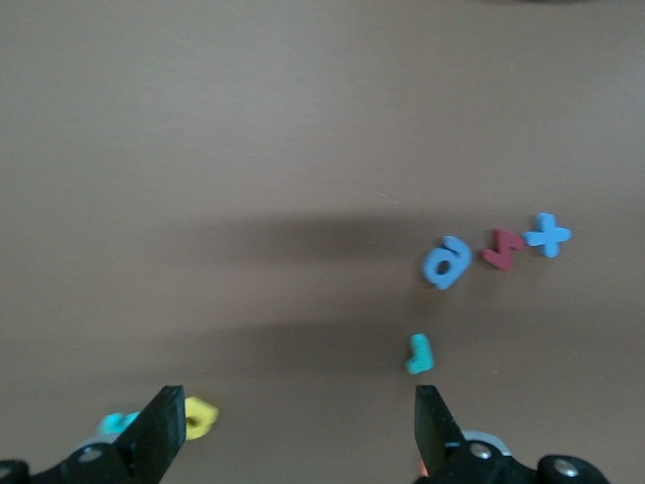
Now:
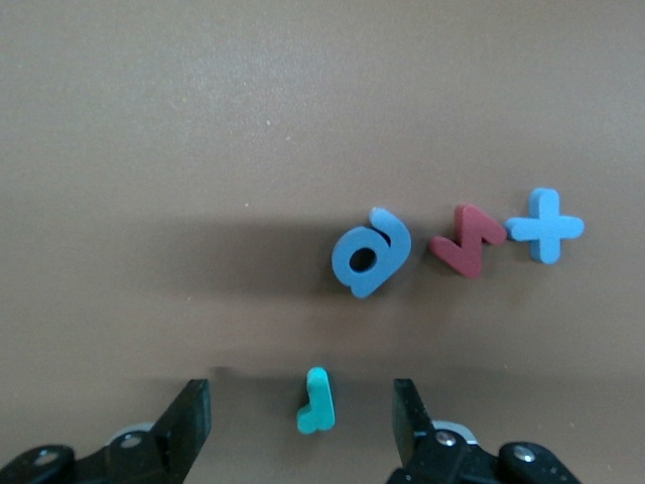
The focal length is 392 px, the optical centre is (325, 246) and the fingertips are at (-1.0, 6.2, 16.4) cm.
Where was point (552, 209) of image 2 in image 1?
[551, 225]
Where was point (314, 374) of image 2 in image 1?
[417, 338]
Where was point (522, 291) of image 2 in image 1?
[537, 275]
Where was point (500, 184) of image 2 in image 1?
[518, 212]
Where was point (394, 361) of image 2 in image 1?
[465, 325]
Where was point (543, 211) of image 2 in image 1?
[546, 226]
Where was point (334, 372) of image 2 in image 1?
[430, 335]
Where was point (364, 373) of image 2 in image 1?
[447, 334]
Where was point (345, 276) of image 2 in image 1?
[432, 278]
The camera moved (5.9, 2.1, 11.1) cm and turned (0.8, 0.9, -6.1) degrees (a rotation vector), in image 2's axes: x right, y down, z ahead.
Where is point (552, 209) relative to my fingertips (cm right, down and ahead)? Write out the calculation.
Same point in image 1: (551, 225)
Lens distortion: small
Corrected for the turn = (551, 225) rotated by (-0.8, -0.9, 6.1) degrees = (543, 254)
Parallax in y = 254 - 209 = 45 px
Pixels from centre = 254 - 246 = 8 px
Depth = (focal length · move down - pixels from centre · move ahead) / parallax = (392 · 2.1 - 8 · 11.1) / 45 = (823.2 - 88.8) / 45 = 734.4 / 45 = 16.3 cm
Right of the camera = (x - centre x) · depth / focal length = (552 - 325) · 16.3 / 392 = 9.4 cm
Down from the camera = (y - centre y) · depth / focal length = (209 - 246) · 16.3 / 392 = -1.5 cm
Offset = (right, down, depth) - fingertips = (9.4, -1.5, 16.3) - (-1.0, 6.2, 16.4) = (10.4, -7.7, -0.1) cm
Would the fingertips close on that exact spot? no
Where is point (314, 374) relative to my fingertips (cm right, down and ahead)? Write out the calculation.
Same point in image 1: (417, 338)
Lens distortion: small
Corrected for the turn = (417, 338) rotated by (-0.8, -0.9, 6.1) degrees = (400, 352)
Parallax in x = 400 - 314 = 86 px
Pixels from centre = 400 - 325 = 75 px
Depth = (focal length · move right - pixels from centre · move ahead) / parallax = (392 · 5.9 - 75 · 11.1) / 86 = (2312.8 - 832.5) / 86 = 1480.3 / 86 = 17.2 cm
Right of the camera = (x - centre x) · depth / focal length = (314 - 325) · 17.2 / 392 = -0.5 cm
Down from the camera = (y - centre y) · depth / focal length = (374 - 246) · 17.2 / 392 = 5.6 cm
Offset = (right, down, depth) - fingertips = (-0.5, 5.6, 17.2) - (-1.0, 6.2, 16.4) = (0.5, -0.6, 0.8) cm
Would the fingertips close on that exact spot? maybe
